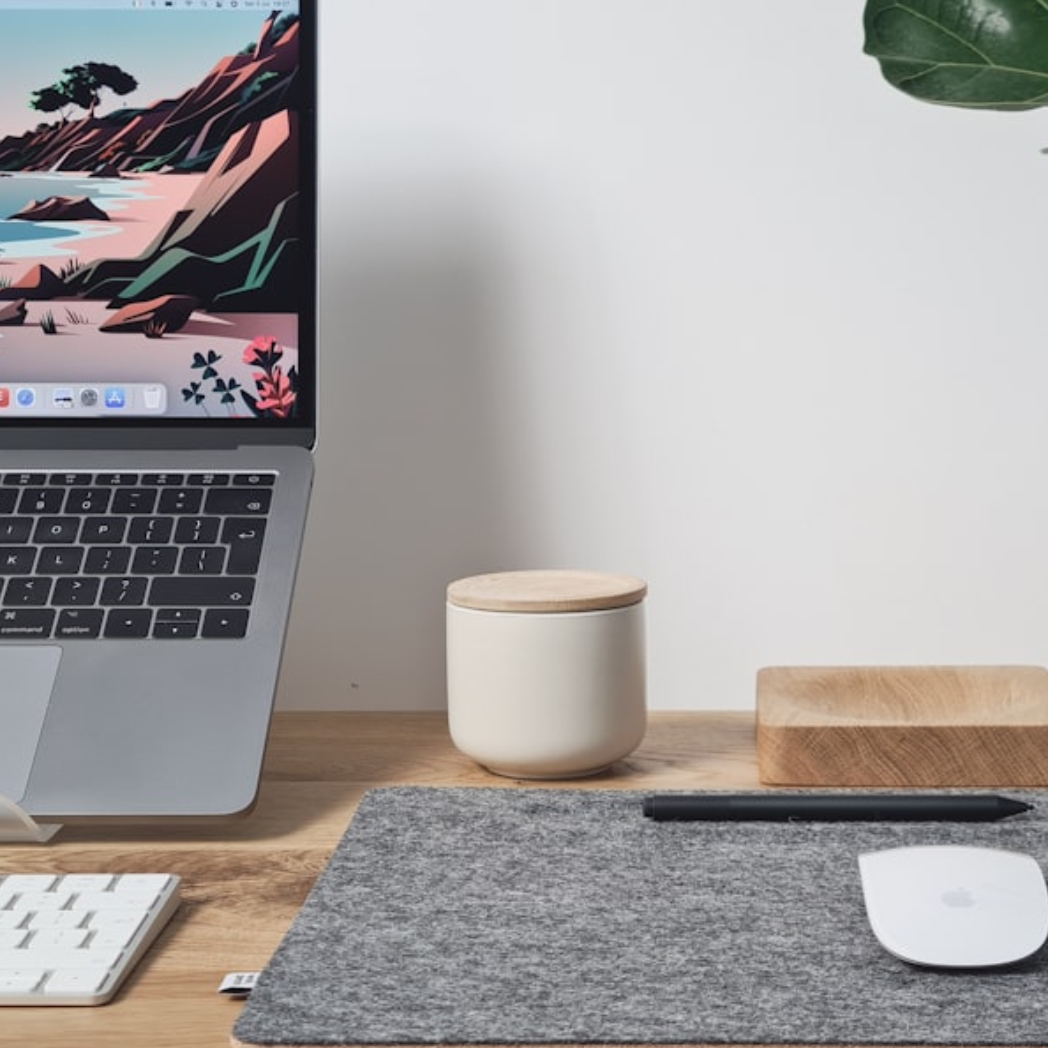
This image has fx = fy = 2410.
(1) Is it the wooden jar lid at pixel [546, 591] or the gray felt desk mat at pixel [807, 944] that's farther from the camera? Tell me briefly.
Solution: It would be the wooden jar lid.
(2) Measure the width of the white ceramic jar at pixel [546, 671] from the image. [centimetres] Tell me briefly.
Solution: roughly 7.7 cm
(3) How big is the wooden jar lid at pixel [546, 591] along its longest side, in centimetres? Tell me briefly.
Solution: Somewhere around 7.9 cm.
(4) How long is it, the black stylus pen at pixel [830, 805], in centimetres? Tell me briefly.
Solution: Best guess, 14.2 cm.
